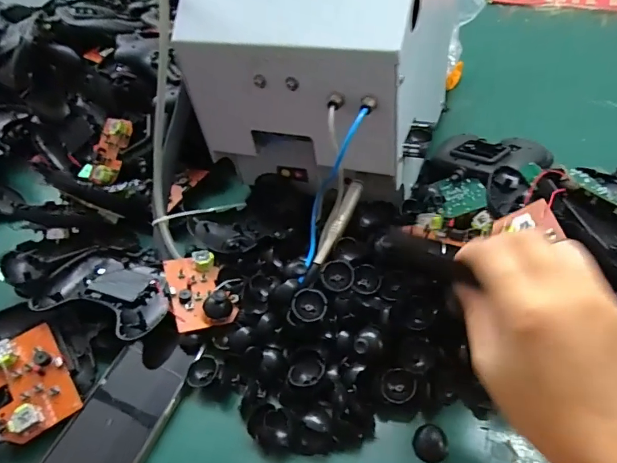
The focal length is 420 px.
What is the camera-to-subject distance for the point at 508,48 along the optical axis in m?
0.76

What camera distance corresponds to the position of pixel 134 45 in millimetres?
576

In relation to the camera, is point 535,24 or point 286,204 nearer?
point 286,204

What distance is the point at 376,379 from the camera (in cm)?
33.7

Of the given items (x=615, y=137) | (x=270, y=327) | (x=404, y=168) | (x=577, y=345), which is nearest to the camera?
(x=577, y=345)

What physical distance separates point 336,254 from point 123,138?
37.8 cm

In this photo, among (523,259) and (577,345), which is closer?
(577,345)

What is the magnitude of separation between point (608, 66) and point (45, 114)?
3.027 feet

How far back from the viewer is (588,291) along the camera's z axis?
0.642 feet

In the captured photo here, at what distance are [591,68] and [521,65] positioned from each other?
0.356 ft

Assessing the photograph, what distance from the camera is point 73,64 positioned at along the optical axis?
2.134 feet

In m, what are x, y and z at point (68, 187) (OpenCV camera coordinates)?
(-0.283, -0.051, 0.520)

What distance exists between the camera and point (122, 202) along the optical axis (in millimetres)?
541

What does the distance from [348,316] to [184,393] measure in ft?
0.52

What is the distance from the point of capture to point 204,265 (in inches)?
17.23

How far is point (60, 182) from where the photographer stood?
0.52 m

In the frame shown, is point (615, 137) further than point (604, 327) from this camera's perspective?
Yes

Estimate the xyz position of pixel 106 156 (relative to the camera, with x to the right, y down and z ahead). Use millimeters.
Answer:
(-277, -103, 604)

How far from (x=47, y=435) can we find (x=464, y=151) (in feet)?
1.63

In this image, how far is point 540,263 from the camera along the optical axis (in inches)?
8.16

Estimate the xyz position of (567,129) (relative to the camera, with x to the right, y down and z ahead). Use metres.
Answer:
(0.377, -0.149, 0.593)

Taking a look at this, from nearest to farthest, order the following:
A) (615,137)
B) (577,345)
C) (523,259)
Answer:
(577,345), (523,259), (615,137)

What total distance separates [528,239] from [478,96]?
0.53m
